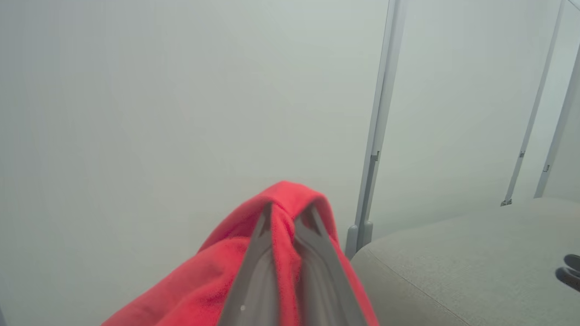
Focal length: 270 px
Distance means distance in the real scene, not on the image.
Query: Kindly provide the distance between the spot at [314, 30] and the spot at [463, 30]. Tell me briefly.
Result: About 59.0 centimetres apart.
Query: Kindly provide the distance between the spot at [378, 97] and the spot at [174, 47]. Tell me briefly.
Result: About 58.9 centimetres apart.
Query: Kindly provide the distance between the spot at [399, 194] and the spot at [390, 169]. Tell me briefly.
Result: About 12.2 centimetres apart.
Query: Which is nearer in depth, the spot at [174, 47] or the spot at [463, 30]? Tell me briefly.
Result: The spot at [174, 47] is nearer.
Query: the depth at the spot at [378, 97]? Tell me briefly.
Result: It's about 83.9 centimetres away.
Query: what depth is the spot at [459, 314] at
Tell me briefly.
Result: It's roughly 40.8 centimetres from the lens.
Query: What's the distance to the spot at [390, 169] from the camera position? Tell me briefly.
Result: 94.5 centimetres.
